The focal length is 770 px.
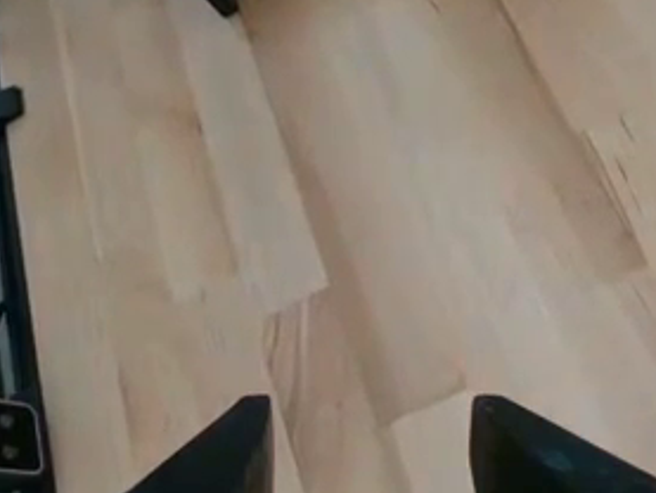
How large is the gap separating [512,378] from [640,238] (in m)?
0.083

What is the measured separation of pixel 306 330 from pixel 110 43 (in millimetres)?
275

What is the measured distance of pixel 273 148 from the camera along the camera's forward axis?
1.466ft

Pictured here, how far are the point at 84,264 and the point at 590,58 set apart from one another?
1.032ft

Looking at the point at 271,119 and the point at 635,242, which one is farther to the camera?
the point at 271,119

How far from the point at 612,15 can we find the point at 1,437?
1.265 feet

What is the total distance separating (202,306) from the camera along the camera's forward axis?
43.0 centimetres

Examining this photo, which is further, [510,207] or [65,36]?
[65,36]

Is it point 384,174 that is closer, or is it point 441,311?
point 441,311

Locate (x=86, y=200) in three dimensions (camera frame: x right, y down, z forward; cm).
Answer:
(-15.7, -2.9, 49.8)

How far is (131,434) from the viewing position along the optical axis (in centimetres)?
42.0

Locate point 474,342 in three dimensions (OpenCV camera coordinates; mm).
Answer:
(68, 45, 357)

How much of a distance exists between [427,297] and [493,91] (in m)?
0.112

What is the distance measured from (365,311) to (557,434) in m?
0.295

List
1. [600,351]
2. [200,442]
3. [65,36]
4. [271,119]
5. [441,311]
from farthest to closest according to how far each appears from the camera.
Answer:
1. [65,36]
2. [271,119]
3. [441,311]
4. [600,351]
5. [200,442]

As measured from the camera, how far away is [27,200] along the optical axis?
524 mm

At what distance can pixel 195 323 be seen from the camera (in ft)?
1.403

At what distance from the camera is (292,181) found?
1.420ft

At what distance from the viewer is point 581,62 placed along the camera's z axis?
38.4cm

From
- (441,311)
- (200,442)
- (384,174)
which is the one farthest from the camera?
(384,174)

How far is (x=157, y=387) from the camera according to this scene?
16.65 inches

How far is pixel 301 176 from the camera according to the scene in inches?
17.00

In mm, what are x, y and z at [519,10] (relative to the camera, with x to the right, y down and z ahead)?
(99, -122, 410)
